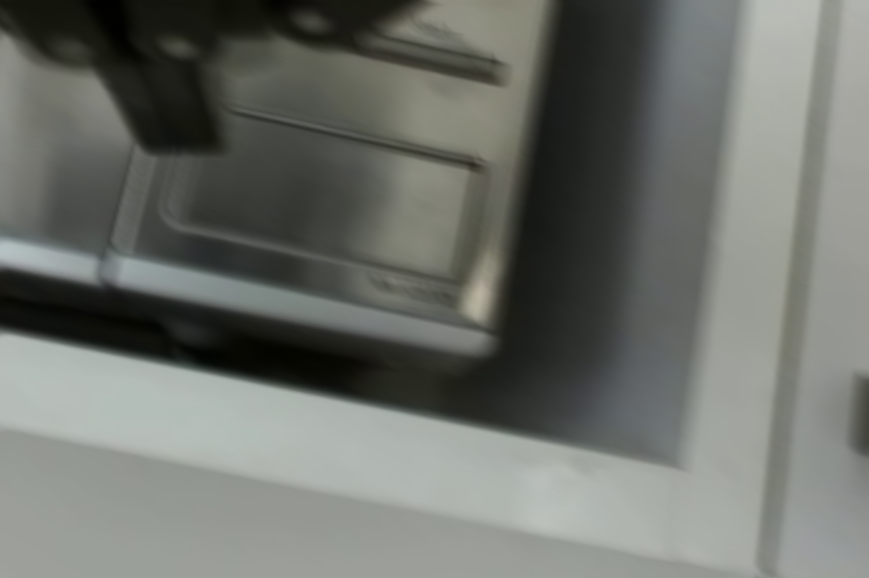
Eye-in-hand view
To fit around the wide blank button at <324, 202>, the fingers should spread three centimetres.
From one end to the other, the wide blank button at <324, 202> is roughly seven centimetres.
